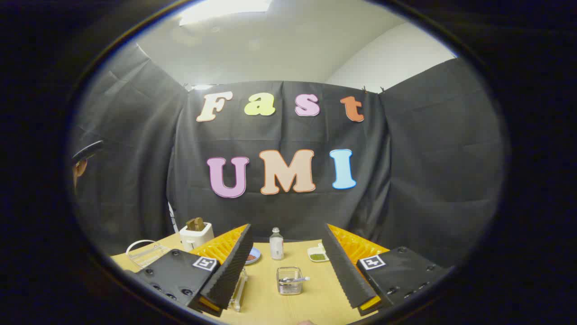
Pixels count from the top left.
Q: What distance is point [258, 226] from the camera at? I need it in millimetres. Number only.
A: 872
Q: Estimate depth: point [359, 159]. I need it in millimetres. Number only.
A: 991
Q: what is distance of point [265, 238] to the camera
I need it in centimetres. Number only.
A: 86.0
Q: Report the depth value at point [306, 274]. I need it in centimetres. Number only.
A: 44.4
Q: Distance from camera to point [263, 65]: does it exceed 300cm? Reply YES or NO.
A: NO
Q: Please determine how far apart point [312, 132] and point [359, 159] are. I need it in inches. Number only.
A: 16.0
